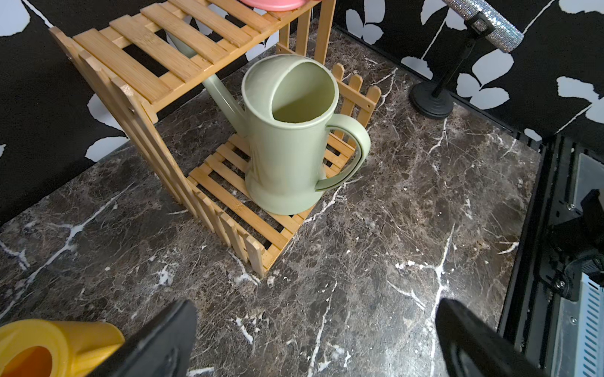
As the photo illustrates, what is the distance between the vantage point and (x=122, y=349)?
7.5 centimetres

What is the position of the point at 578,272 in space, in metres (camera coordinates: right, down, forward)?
(0.512, 0.145, 0.451)

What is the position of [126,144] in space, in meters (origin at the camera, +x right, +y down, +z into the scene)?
(-0.334, -0.081, 0.492)

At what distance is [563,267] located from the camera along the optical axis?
1.457 ft

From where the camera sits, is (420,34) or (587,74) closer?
(587,74)

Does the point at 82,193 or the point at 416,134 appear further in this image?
the point at 416,134

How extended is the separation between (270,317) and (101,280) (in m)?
0.252

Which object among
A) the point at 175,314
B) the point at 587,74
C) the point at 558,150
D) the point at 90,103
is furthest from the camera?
the point at 558,150

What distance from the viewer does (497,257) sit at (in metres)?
0.459

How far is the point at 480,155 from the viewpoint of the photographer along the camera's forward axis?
21.97 inches

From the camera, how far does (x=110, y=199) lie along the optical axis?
1.455 ft

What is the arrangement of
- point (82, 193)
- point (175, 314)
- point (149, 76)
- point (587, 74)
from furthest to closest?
point (587, 74), point (82, 193), point (149, 76), point (175, 314)

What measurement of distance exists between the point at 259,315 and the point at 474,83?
76.0 centimetres

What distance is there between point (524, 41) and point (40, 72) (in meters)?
0.916

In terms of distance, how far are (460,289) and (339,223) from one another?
229 millimetres

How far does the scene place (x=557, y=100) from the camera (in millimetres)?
573

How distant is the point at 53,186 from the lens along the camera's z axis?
0.450m

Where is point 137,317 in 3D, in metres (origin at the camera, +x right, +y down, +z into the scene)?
(-0.229, 0.167, 0.378)

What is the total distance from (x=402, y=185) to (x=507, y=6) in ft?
1.521

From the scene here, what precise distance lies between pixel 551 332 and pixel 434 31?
667 millimetres

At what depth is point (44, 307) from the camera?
14.73 inches

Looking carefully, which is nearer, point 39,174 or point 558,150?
point 39,174

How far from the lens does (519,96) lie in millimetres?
616
